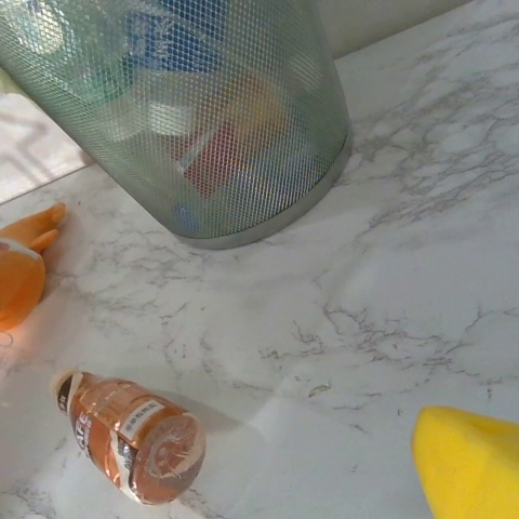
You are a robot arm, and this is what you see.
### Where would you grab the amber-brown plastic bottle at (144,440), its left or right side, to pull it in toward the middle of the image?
Right.

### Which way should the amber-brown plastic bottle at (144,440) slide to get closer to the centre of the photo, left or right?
Right.

